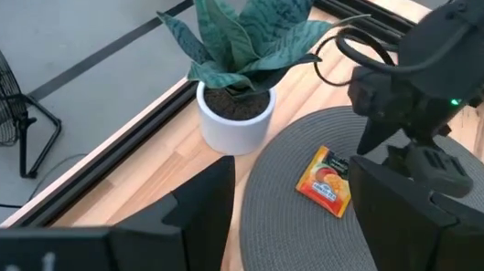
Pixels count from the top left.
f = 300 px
In the plane perpendicular to the gripper's axis, the tool must move to align with the sachet by 0.062 m to the right and 0.147 m down.
